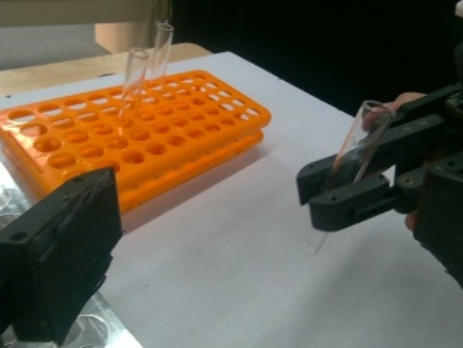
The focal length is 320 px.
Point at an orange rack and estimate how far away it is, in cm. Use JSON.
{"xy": [67, 135], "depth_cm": 25.3}
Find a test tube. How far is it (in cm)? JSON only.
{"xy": [374, 119], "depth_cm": 14.0}
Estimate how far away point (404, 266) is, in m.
0.29
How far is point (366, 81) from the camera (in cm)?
103.9
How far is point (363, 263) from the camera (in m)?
0.28
